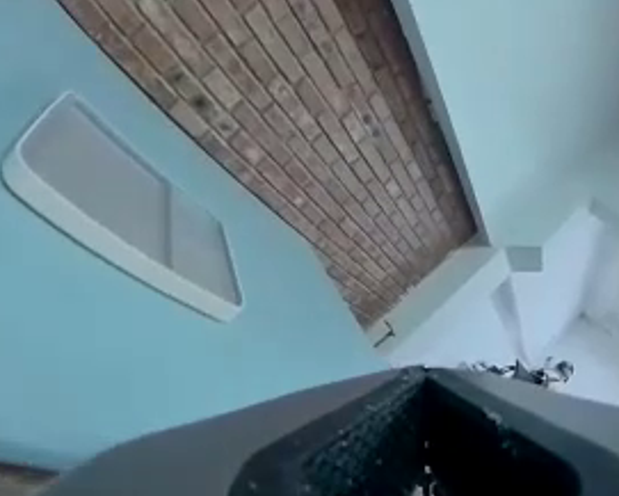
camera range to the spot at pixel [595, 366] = 14.7 ft.
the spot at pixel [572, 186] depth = 5.4 ft.
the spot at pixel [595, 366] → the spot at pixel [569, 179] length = 16.2 ft.
